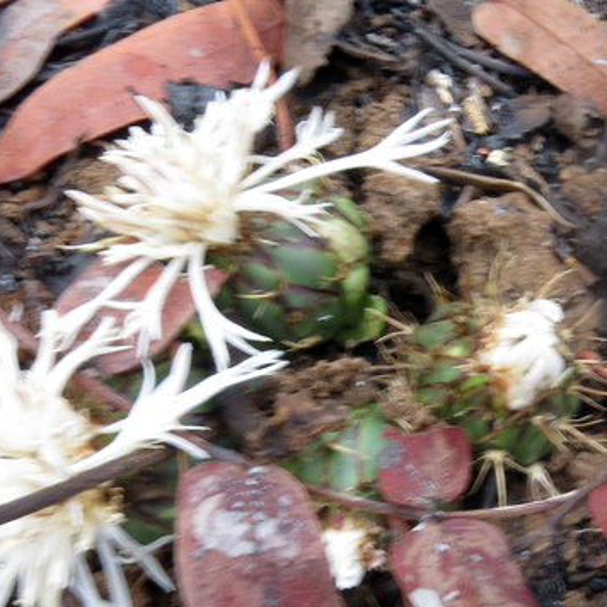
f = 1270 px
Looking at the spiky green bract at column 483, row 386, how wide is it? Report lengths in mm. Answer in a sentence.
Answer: A grasp on the spiky green bract at column 483, row 386 requires a jaw opening of about 20 millimeters.
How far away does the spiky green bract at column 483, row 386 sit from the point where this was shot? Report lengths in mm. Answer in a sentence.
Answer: From the viewpoint of this photo, the spiky green bract at column 483, row 386 is 162 millimeters away.
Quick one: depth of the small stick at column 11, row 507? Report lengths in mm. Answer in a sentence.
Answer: From where the picture was taken, the small stick at column 11, row 507 is about 143 millimeters away.
